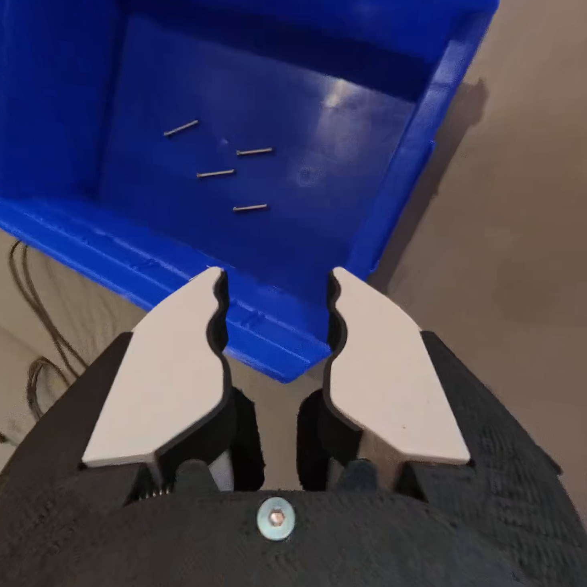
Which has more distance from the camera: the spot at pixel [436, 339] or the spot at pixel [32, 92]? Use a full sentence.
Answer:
Between the spot at pixel [436, 339] and the spot at pixel [32, 92], the one that lies farther from the camera is the spot at pixel [32, 92].
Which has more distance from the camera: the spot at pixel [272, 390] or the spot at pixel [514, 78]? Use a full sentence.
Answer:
Between the spot at pixel [272, 390] and the spot at pixel [514, 78], the one that lies farther from the camera is the spot at pixel [272, 390].
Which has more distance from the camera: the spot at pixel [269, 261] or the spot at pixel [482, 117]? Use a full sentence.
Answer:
Between the spot at pixel [269, 261] and the spot at pixel [482, 117], the one that lies farther from the camera is the spot at pixel [269, 261].
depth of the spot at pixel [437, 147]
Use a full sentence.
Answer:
The spot at pixel [437, 147] lies at roughly 8.8 inches from the camera.
